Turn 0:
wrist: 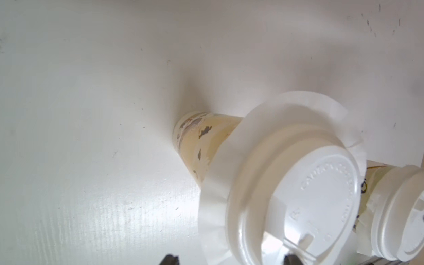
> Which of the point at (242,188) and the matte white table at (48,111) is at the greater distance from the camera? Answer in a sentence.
Measured from the camera, the farther of the point at (242,188) and the matte white table at (48,111) is the matte white table at (48,111).
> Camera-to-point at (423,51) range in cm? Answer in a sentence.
The picture puts the point at (423,51) at a depth of 45.8 centimetres.
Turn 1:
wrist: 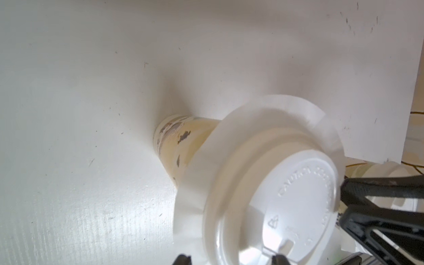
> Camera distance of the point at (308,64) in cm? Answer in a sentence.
From the viewpoint of this photo, the point at (308,64) is 35.6 centimetres away.
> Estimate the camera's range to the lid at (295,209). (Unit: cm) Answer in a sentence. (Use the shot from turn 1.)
The camera is separated from the lid at (295,209) by 11.5 centimetres.
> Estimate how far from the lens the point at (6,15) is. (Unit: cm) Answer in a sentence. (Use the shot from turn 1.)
The distance from the camera to the point at (6,15) is 20.0 centimetres.
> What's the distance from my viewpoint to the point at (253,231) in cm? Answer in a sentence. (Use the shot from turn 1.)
The distance from the camera to the point at (253,231) is 10.3 centimetres.
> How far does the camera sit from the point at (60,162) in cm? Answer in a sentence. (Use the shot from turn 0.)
The distance from the camera to the point at (60,162) is 23.5 centimetres.
